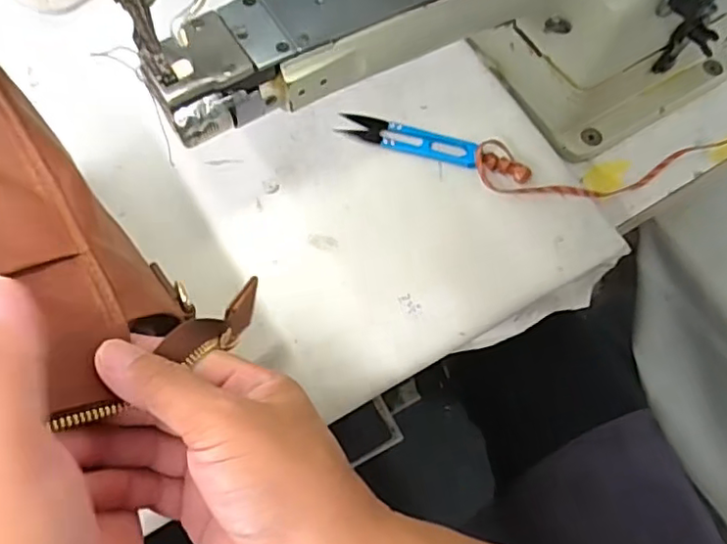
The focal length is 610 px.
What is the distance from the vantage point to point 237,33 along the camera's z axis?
0.29 m

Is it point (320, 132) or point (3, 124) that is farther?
point (320, 132)

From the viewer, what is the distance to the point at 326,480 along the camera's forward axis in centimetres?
22.8

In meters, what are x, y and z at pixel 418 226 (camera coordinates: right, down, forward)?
(0.036, -0.030, 0.405)

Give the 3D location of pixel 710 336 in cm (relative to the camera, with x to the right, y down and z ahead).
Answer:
(37.1, 6.9, 65.6)

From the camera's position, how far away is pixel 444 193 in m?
0.41

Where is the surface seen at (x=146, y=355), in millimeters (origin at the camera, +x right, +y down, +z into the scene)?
(-91, 35, 257)

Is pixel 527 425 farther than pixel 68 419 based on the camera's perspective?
Yes

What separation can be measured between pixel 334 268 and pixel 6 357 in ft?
0.70

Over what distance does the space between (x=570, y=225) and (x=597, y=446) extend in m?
0.19

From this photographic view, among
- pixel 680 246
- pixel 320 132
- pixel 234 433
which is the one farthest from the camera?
pixel 680 246

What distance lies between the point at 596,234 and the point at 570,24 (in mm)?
131

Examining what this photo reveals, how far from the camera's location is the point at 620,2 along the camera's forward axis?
338 mm

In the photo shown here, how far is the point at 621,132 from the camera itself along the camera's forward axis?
0.45 m

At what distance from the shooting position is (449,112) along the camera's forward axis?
1.427 ft

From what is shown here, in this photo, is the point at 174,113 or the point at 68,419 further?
the point at 174,113

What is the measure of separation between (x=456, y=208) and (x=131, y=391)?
0.24 meters

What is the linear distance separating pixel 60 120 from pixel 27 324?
269 mm

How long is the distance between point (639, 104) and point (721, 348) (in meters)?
0.34

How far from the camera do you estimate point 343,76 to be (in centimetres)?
31.4

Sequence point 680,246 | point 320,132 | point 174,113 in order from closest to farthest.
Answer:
point 174,113 → point 320,132 → point 680,246

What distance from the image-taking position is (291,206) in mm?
411

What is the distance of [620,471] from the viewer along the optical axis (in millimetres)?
459
